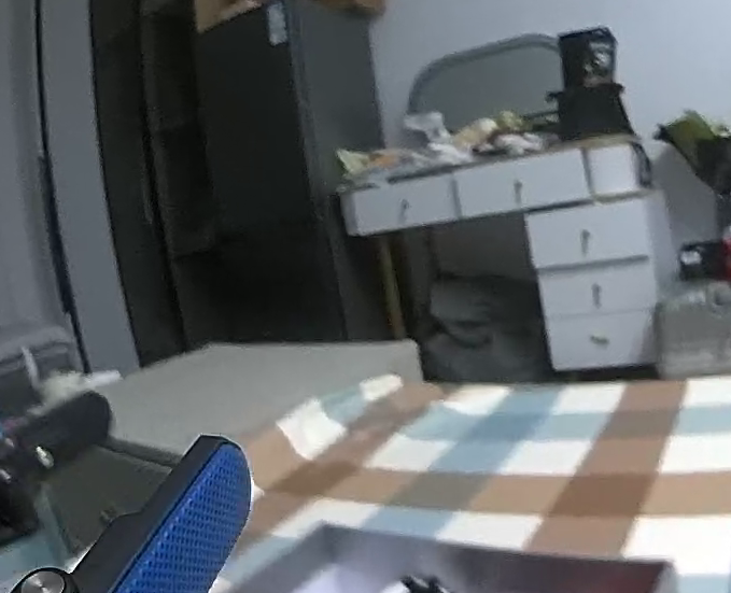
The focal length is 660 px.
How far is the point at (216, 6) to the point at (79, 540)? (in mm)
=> 2230 millimetres
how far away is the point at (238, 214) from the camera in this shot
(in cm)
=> 237.5 centimetres
